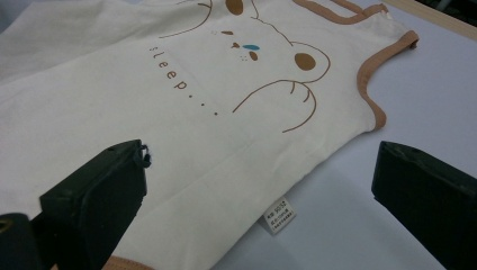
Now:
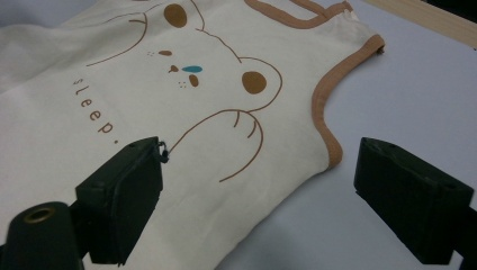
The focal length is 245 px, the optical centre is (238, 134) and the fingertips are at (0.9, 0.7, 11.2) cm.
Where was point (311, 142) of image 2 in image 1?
[359, 108]
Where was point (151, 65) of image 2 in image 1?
[215, 41]
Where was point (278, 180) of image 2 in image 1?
[332, 134]
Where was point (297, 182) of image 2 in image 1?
[349, 137]
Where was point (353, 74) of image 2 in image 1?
[391, 62]
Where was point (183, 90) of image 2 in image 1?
[245, 62]
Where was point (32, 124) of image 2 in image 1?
[118, 78]
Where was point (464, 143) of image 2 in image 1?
out of view
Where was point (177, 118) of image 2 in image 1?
[241, 83]
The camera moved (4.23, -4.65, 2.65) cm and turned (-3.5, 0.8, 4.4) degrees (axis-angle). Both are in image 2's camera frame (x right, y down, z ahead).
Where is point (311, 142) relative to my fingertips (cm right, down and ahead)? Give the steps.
Match in image 1: (359, 108)
Lens distortion: small
With the camera's turn undone = (359, 108) rotated by (3.5, -0.8, -4.4) degrees = (353, 84)
Parallax in y = 84 - 142 = -58 px
Pixels from centre = 84 - 134 = -50 px
Depth = (focal length * move down - pixels from centre * move ahead) / parallax = (245 * (-4.65) - (-50) * 2.65) / (-58) = (-1139.25 - (-132.5)) / (-58) = -1006.75 / (-58) = 17.4 cm
Right of the camera = (x - centre x) * depth / focal length = (311 - 238) * 17.4 / 245 = 5.2 cm
Down from the camera = (y - centre y) * depth / focal length = (142 - 134) * 17.4 / 245 = 0.6 cm
Offset = (right, down, depth) - fingertips = (5.2, 0.6, 17.4) - (0.9, 0.7, 11.2) = (4.3, -0.1, 6.2) cm
Between the fingers? no
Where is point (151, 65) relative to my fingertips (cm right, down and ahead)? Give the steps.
Match in image 1: (215, 41)
Lens distortion: small
With the camera's turn undone = (215, 41) rotated by (3.5, -0.8, -4.4) degrees = (203, 26)
Parallax in x = 203 - 151 = 52 px
Pixels from centre = 203 - 238 = -35 px
Depth = (focal length * move right - pixels from centre * move ahead) / parallax = (245 * 4.23 - (-35) * 2.65) / 52 = (1036.35 - (-92.75)) / 52 = 1129.1 / 52 = 21.7 cm
Right of the camera = (x - centre x) * depth / focal length = (151 - 238) * 21.7 / 245 = -7.7 cm
Down from the camera = (y - centre y) * depth / focal length = (65 - 134) * 21.7 / 245 = -6.1 cm
Offset = (right, down, depth) - fingertips = (-7.7, -6.1, 21.7) - (0.9, 0.7, 11.2) = (-8.6, -6.8, 10.5) cm
Between the fingers? no
